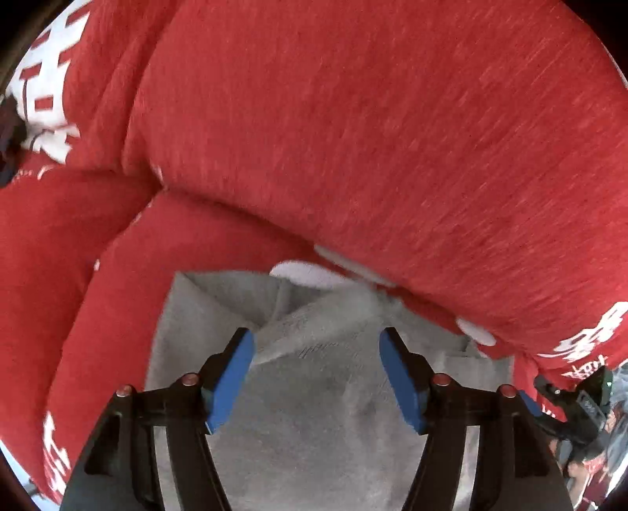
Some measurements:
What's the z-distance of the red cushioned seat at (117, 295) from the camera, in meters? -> 0.153
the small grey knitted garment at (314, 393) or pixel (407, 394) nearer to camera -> pixel (407, 394)
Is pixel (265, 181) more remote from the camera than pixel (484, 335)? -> nope
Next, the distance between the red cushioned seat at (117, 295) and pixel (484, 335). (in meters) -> 0.414
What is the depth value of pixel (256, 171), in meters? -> 0.134
